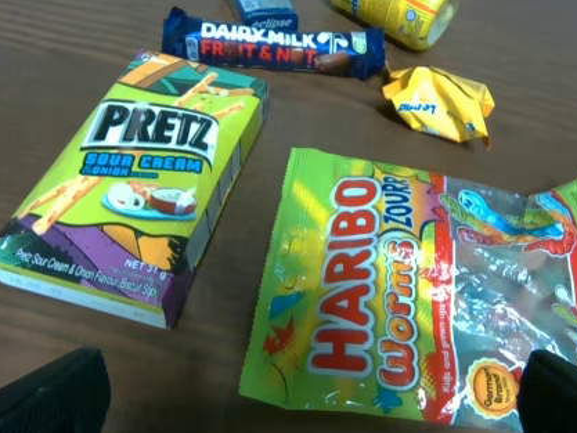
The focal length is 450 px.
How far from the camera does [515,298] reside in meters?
0.20

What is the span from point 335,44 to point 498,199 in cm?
14.2

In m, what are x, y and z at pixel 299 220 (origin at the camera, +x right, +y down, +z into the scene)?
(0.006, 0.002, 0.234)

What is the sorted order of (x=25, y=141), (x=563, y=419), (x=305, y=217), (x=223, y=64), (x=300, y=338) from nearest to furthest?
(x=563, y=419) < (x=300, y=338) < (x=305, y=217) < (x=25, y=141) < (x=223, y=64)

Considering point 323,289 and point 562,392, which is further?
point 323,289

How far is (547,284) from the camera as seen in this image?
0.686 feet

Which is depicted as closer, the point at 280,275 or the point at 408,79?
the point at 280,275

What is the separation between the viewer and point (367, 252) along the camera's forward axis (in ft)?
0.70

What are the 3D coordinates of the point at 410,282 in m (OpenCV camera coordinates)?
(0.056, 0.030, 0.203)

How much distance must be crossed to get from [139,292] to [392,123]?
193mm

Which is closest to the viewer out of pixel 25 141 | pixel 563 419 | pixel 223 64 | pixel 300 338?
pixel 563 419

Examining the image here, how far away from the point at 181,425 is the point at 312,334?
0.06 meters

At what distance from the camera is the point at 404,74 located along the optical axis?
277mm

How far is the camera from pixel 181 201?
0.20m

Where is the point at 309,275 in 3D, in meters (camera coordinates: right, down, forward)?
(0.010, 0.028, 0.214)

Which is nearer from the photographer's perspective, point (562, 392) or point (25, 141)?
point (562, 392)

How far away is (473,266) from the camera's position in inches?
8.23

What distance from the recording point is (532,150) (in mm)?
293

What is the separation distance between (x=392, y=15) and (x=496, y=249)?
0.630 feet

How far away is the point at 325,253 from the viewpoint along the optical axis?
22.0cm

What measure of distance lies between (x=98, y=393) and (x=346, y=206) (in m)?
0.16

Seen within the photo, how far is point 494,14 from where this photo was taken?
1.269 ft

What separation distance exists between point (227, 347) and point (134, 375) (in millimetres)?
40
